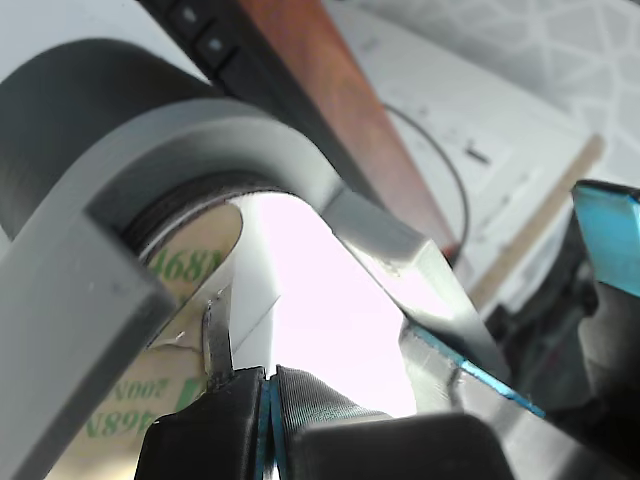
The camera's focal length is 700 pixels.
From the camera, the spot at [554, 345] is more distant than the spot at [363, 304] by one hundred ninety-one centimetres.
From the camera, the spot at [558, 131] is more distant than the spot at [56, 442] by one hundred fifty-eight centimetres.
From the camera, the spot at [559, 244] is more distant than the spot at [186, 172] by one hundred ninety-seven centimetres.
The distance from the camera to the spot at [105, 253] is nine centimetres.
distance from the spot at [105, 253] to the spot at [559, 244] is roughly two hundred twelve centimetres
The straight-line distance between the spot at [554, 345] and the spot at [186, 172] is two hundred ten centimetres.
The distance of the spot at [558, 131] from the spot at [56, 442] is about one hundred seventy-three centimetres.
